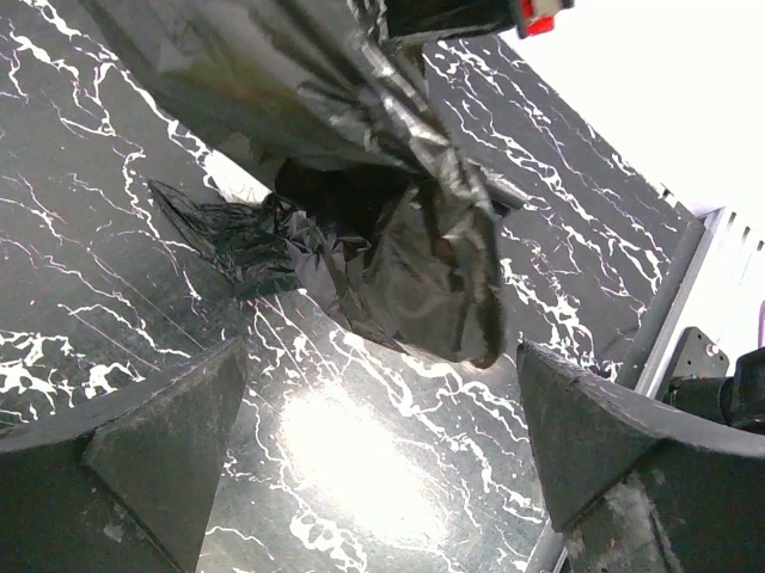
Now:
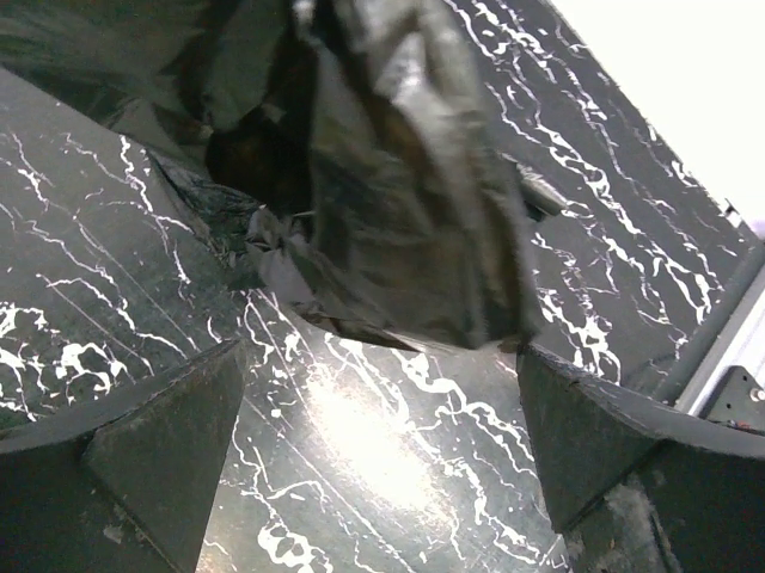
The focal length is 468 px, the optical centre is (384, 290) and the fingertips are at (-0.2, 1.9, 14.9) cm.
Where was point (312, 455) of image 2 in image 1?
[332, 446]
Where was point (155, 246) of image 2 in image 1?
[166, 268]
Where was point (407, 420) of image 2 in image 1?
[411, 404]
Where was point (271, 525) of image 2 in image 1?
[301, 514]
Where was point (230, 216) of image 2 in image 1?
[234, 233]
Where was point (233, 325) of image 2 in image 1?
[245, 334]
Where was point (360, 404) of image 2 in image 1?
[368, 393]
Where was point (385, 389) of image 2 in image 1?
[389, 378]
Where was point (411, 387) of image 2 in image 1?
[412, 374]
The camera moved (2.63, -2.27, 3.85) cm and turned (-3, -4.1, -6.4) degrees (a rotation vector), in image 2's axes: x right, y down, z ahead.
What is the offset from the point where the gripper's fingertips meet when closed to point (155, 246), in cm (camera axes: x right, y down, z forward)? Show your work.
In image 1: (166, 268)
Lens distortion: small
Corrected for the turn = (166, 268) rotated by (3, 4.1, 6.4) degrees = (209, 223)
Shift in x = 209 - 155 = 54 px
Pixels from centre = 209 - 384 = -175 px
Depth = (focal length * move right - pixels from centre * move ahead) / shift = (468 * 2.63 - (-175) * 3.85) / 54 = (1230.84 - (-673.75)) / 54 = 1904.59 / 54 = 35.3 cm
Right of the camera = (x - centre x) * depth / focal length = (155 - 384) * 35.3 / 468 = -17.3 cm
Down from the camera = (y - centre y) * depth / focal length = (246 - 290) * 35.3 / 468 = -3.3 cm
Offset = (right, down, depth) - fingertips = (-17.3, -3.3, 35.3) - (-0.2, 1.9, 14.9) = (-17.1, -5.2, 20.4) cm
Between the fingers? no
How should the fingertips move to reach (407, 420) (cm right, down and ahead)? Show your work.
In image 1: (411, 404)
Lens distortion: small
Corrected for the turn = (411, 404) rotated by (3, 4.1, 6.4) degrees = (433, 383)
Shift in y = 383 - 420 = -37 px
Pixels from centre = 383 - 290 = 93 px
Depth = (focal length * move down - pixels from centre * move ahead) / shift = (468 * (-2.27) - 93 * 3.85) / (-37) = (-1062.36 - 358.05) / (-37) = -1420.41 / (-37) = 38.4 cm
Right of the camera = (x - centre x) * depth / focal length = (407 - 384) * 38.4 / 468 = 1.9 cm
Down from the camera = (y - centre y) * depth / focal length = (420 - 290) * 38.4 / 468 = 10.7 cm
Offset = (right, down, depth) - fingertips = (1.9, 10.7, 38.4) - (-0.2, 1.9, 14.9) = (2.1, 8.8, 23.5) cm
Between the fingers? no
